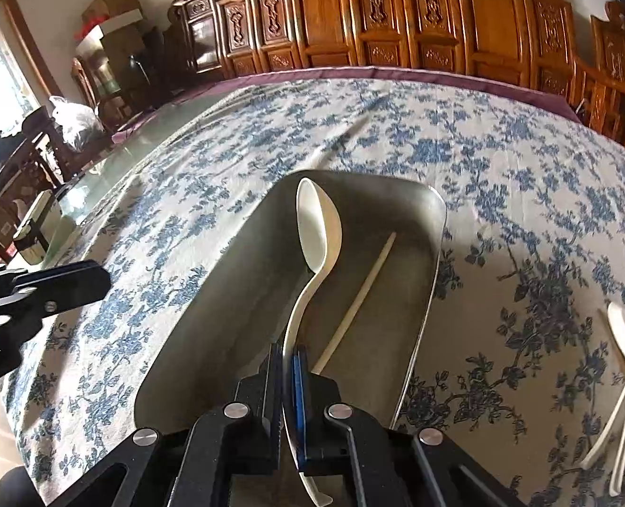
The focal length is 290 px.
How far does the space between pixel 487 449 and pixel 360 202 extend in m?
0.185

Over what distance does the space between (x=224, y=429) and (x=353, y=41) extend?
1301 mm

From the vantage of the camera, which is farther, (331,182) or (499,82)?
(499,82)

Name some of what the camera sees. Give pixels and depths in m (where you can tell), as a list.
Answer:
- pale chopstick (364,290): 0.196 m
- small white spoon (624,332)
- grey metal tray (203,323): 0.158 m
- large white spoon (318,228): 0.156 m

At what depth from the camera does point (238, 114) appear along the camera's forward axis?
494mm

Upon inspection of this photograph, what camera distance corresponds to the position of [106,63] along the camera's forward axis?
1108 mm

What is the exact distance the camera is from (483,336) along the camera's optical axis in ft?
0.519

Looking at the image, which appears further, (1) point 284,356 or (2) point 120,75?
(2) point 120,75

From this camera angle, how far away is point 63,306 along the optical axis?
9.4cm

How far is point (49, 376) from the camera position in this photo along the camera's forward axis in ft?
0.613

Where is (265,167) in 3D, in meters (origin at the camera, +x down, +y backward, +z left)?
(-0.102, -0.332, 0.054)

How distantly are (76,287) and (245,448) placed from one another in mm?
108

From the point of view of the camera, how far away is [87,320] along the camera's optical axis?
229 mm

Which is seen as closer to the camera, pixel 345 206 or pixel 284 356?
pixel 284 356

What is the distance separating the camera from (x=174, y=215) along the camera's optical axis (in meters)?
0.310

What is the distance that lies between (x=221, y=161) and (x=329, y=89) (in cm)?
27.7

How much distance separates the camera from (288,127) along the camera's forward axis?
1.313 feet

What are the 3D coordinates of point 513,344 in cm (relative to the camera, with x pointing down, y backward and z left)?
(5.4, -15.0, -13.2)
